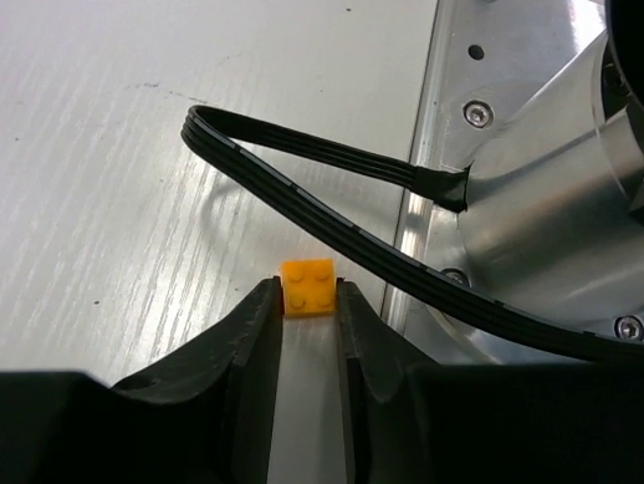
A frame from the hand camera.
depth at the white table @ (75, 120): 15.8 centimetres.
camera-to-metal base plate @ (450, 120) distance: 16.1 centimetres.
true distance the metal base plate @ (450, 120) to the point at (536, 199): 5.7 centimetres.
